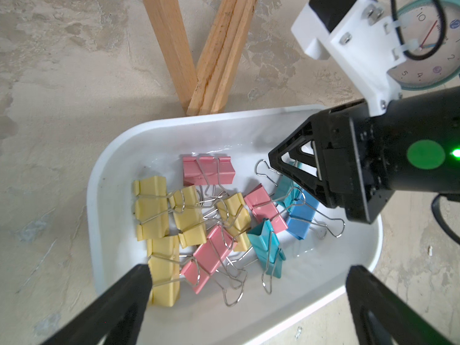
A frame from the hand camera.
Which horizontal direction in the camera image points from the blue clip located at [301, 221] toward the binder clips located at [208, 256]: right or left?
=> left
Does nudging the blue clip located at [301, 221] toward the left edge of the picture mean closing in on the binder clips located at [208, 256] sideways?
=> yes
